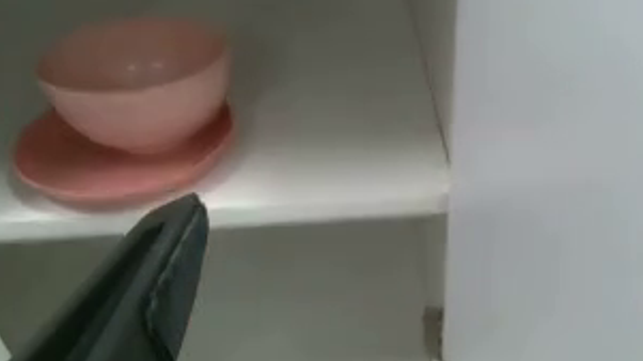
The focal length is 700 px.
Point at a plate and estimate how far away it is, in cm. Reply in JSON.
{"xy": [101, 163], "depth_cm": 51.3}
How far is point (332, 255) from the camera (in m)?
0.806
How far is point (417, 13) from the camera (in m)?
0.664
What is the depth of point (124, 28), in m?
0.564
